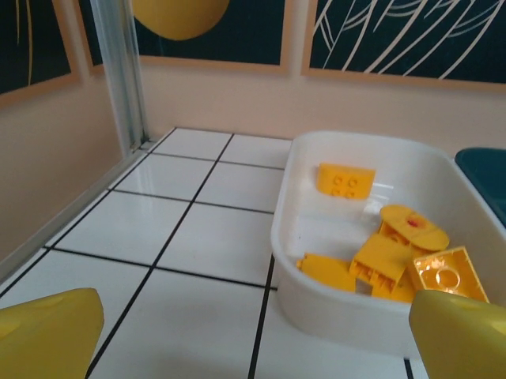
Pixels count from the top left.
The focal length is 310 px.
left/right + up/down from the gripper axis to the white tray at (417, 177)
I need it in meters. You'd move 0.184 m right and 0.070 m down.
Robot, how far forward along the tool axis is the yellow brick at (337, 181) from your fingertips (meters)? Still 0.255 m.
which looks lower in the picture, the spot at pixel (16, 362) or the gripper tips In the picture, the spot at pixel (16, 362) appears lower than the gripper tips.
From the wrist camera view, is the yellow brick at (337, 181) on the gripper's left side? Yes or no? No.
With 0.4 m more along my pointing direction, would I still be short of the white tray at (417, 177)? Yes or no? No.
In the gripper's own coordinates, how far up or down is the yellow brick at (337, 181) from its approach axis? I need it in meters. You'd move 0.075 m down.
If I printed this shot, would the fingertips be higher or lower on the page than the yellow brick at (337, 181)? In the shot, the fingertips appear lower than the yellow brick at (337, 181).
